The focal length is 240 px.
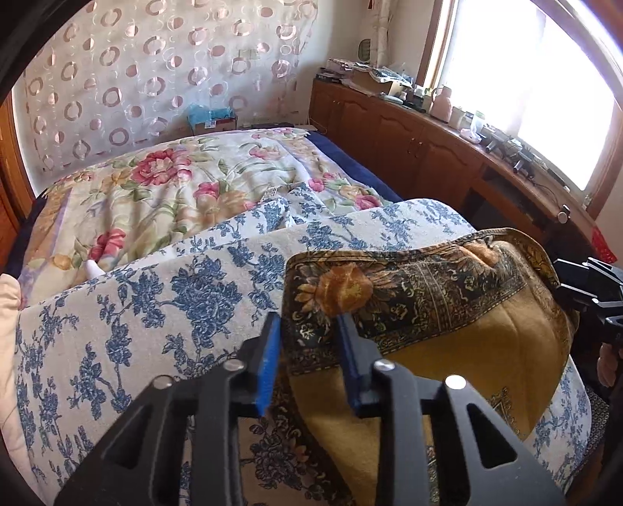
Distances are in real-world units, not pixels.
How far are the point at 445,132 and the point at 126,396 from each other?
138.7cm

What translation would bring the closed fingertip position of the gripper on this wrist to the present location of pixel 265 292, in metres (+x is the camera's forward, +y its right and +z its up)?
(0.038, -0.031, 0.010)

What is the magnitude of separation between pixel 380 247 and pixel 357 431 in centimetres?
16.5

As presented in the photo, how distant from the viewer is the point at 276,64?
133.7 centimetres

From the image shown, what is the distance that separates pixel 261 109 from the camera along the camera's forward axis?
62.31 inches

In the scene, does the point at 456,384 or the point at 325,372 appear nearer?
the point at 456,384

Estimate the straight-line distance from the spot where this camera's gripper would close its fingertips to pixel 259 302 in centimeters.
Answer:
4.7

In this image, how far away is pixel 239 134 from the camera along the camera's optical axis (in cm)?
103.0

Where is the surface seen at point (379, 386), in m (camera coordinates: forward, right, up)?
(0.069, 0.023, -0.043)

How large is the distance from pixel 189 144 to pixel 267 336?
1088mm

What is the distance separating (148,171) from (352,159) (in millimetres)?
861

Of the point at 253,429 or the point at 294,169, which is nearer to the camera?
the point at 253,429

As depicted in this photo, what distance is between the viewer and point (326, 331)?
0.368ft

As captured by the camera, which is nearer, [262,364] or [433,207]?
[262,364]

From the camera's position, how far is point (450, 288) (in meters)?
0.129

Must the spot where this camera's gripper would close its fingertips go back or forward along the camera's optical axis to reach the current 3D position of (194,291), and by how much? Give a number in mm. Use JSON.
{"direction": "forward", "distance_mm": 29}

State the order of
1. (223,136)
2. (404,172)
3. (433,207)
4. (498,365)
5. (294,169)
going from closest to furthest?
(498,365), (433,207), (294,169), (223,136), (404,172)

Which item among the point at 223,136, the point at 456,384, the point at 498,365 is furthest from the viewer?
the point at 223,136

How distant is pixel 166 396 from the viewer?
5.5 centimetres

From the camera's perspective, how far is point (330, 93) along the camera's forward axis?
5.013ft

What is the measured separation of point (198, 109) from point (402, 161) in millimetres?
1411

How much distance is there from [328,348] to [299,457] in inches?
2.55

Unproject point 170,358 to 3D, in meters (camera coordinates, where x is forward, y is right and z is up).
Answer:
(0.123, -0.088, -0.063)

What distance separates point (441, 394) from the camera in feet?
0.203

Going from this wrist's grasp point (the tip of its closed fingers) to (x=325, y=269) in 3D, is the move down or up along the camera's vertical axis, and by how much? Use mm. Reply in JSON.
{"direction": "up", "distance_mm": 29}

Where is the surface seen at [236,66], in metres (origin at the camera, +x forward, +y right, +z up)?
(1.241, -0.521, 1.369)

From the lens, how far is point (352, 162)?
97.1cm
